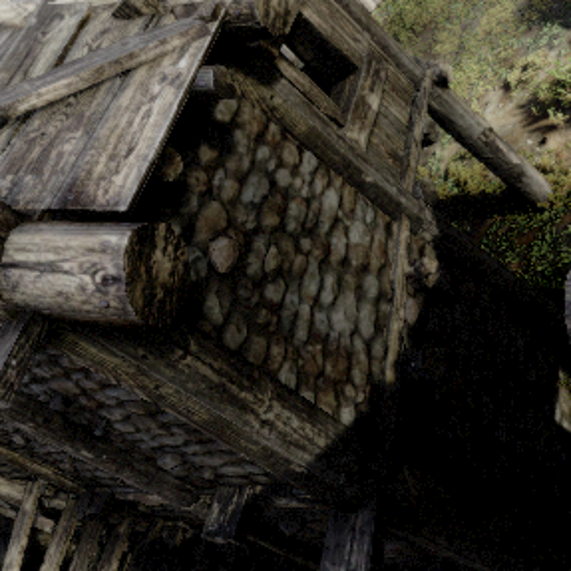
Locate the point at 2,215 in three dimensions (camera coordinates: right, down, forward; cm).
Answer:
(-164, -42, 371)

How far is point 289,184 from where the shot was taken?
5488 millimetres

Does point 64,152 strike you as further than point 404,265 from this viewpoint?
No

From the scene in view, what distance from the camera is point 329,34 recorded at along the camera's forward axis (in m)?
6.57

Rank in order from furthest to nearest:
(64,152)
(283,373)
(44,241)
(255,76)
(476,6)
(476,6)
(255,76)
(283,373)
(64,152)
(44,241)

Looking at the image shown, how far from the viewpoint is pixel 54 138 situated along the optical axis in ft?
14.2

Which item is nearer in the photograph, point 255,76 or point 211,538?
point 255,76

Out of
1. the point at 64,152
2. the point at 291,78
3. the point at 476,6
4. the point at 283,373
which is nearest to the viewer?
the point at 64,152

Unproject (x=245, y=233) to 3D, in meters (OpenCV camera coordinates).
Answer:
(-0.32, -0.43, 5.05)

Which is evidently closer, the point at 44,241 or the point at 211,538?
the point at 44,241

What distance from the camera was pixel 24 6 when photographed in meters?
5.42

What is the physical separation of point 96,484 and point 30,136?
207 inches

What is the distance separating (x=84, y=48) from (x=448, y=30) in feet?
36.0

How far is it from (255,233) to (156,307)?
5.79 ft

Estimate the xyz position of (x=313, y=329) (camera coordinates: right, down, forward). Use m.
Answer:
(0.23, 0.33, 5.22)

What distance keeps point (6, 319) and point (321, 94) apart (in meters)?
3.76

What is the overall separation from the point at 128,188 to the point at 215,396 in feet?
4.93

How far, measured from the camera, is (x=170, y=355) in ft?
13.7

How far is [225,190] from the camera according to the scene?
197 inches

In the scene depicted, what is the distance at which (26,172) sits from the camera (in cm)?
421

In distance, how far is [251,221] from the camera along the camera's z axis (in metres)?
5.12

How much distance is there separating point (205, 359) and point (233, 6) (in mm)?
2590

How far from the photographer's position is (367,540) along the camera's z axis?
4928 mm
